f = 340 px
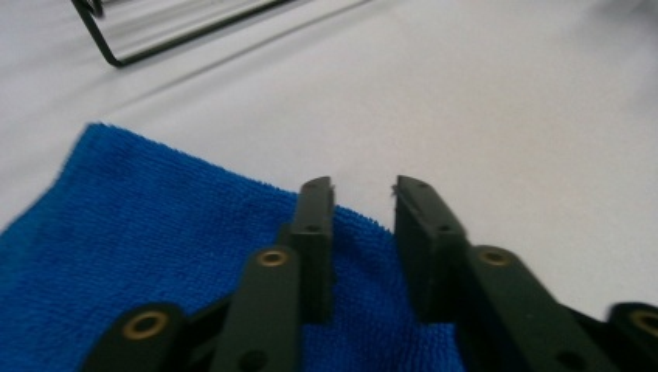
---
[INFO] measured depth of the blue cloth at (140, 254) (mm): 102
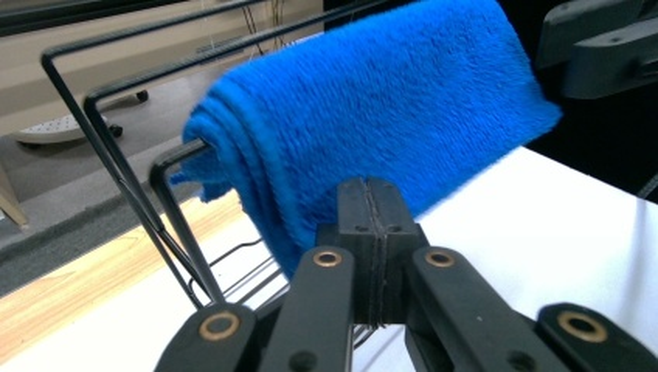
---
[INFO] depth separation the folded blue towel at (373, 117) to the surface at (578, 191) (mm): 328
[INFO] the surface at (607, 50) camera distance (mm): 121
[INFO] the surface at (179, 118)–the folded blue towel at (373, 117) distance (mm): 1760
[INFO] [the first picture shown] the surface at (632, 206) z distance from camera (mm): 170
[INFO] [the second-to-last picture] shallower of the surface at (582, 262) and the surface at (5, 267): surface at (5, 267)
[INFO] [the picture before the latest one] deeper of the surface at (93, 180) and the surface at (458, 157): surface at (458, 157)
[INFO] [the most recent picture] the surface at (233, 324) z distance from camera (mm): 56
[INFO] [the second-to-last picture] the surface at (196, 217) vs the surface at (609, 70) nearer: surface at (196, 217)
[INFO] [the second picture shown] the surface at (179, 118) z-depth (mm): 1682
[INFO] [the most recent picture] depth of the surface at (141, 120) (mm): 1669
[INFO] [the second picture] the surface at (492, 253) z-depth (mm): 385
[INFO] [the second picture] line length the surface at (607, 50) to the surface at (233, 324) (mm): 151
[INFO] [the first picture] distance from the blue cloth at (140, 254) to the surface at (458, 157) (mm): 147
